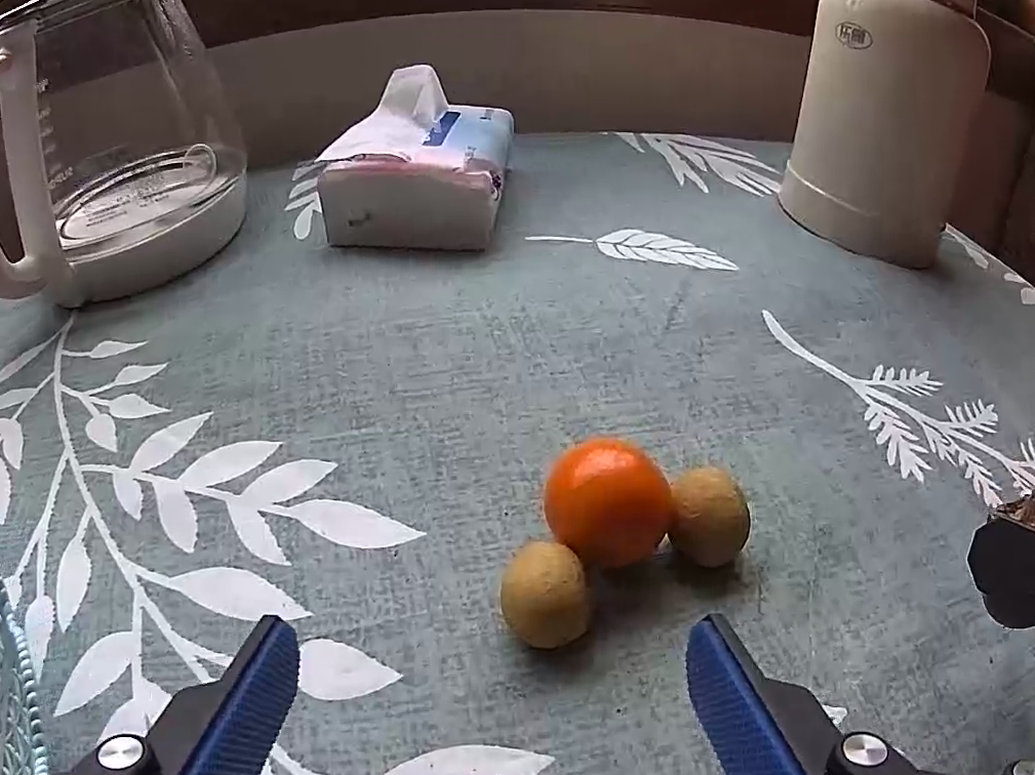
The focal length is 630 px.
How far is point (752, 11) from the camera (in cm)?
46.7
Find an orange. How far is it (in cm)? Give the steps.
Pixel: (605, 490)
Edge pixels: (556, 461), (659, 540)
Size in the image = √((659 − 556)² + (540 − 461)²) = 130 px
Physical size ≈ 3.7 cm
Distance = focal length × physical size ÷ size in the image = 630 × 3.7 ÷ 130 = 17.9 cm
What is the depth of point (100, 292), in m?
0.303
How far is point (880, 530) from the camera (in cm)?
19.0
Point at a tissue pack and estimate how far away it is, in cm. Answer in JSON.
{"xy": [418, 175], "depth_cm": 29.6}
